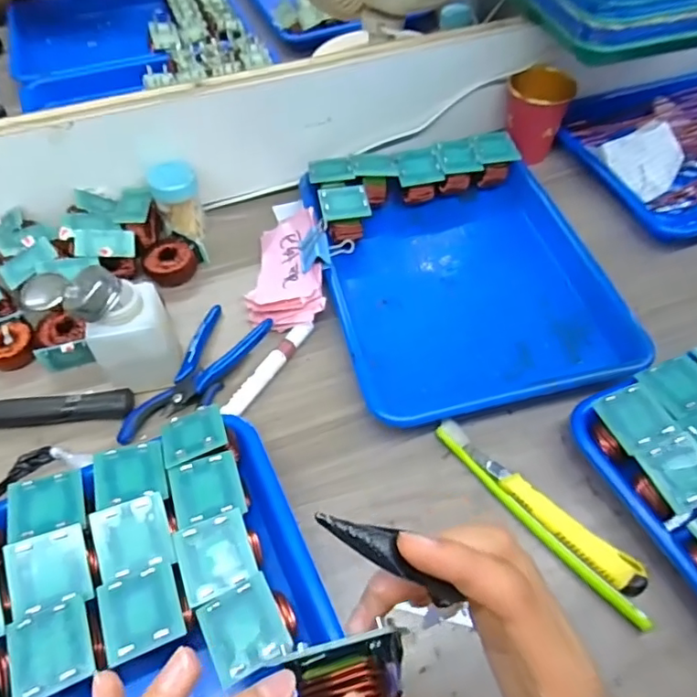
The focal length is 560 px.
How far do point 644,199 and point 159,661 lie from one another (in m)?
0.632

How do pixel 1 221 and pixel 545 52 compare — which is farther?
pixel 545 52

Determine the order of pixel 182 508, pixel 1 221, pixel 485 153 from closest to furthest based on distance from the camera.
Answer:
pixel 182 508 < pixel 1 221 < pixel 485 153

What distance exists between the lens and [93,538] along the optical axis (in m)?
0.351

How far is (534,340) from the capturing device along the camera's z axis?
502mm

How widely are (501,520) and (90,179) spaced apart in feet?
1.592

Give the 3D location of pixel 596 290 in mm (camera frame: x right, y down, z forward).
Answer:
(232, -54, 520)

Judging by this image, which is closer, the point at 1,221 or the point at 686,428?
the point at 686,428

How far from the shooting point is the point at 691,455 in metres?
0.384

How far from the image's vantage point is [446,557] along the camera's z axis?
0.167 m

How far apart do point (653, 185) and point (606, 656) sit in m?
0.480

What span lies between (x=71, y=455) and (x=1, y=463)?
6.5 cm

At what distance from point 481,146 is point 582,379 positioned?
290 mm

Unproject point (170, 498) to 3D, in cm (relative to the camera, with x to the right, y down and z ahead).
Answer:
(-11.9, 10.0, 37.1)

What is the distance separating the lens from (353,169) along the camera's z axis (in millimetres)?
578

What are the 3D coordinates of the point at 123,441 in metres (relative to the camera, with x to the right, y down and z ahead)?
(-0.180, 0.074, 0.444)

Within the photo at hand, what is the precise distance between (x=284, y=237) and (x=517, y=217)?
25.6cm

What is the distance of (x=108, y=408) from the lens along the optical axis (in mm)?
449

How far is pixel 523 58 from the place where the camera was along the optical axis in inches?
24.52

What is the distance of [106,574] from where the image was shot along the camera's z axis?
34.2cm

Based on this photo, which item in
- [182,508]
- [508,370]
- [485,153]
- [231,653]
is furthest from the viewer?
[485,153]

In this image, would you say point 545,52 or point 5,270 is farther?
point 545,52

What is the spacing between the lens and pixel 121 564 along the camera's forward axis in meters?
0.346
